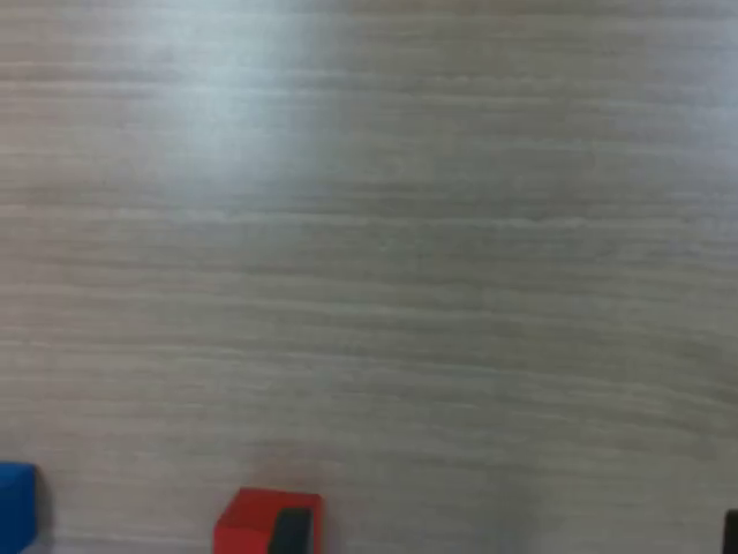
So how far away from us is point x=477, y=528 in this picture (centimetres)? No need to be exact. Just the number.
21
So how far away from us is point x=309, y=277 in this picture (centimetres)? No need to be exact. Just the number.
21
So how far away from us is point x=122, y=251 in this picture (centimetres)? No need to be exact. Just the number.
21
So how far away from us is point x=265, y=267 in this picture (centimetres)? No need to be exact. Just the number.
21
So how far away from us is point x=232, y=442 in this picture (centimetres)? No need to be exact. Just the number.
22
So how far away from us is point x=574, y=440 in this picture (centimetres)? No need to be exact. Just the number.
21
